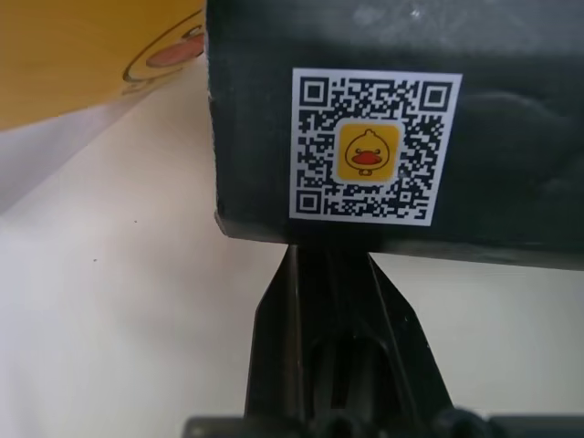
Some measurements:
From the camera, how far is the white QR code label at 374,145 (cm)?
The camera is 5.6cm from the white QR code label at 374,145.
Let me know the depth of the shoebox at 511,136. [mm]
It's about 54mm away.
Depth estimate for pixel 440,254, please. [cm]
6.5cm from the camera.
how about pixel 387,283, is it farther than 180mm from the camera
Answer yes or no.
no
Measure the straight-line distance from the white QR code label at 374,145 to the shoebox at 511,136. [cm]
About 2.1cm, straight-line.
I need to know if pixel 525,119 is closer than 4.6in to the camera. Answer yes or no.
yes
